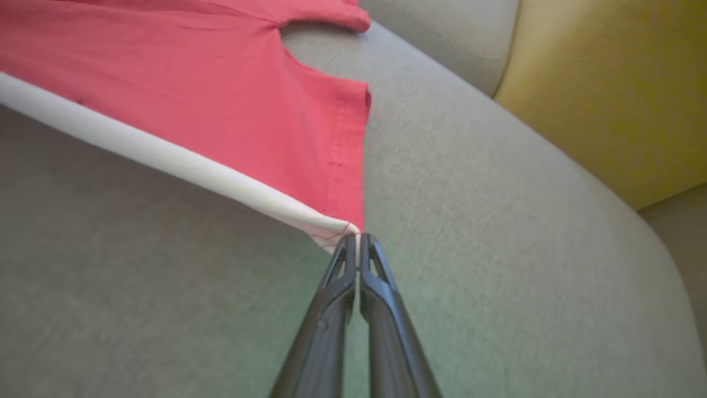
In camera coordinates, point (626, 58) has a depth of 31 centimetres.
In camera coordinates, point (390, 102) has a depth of 24 centimetres.
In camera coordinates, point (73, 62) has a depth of 14 centimetres.
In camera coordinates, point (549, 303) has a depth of 20 centimetres.
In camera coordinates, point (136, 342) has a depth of 11 centimetres.
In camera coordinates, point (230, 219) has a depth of 15 centimetres.
